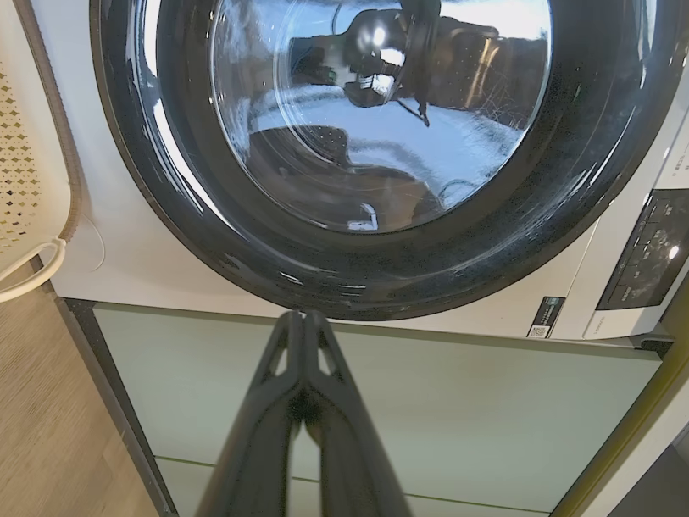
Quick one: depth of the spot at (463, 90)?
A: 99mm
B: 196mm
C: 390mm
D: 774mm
C
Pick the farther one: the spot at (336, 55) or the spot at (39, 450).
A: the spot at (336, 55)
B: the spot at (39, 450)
B
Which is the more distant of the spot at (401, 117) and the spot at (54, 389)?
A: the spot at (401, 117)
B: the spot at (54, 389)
B
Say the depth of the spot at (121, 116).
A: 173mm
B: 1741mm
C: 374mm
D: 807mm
C
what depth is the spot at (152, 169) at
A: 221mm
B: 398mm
B
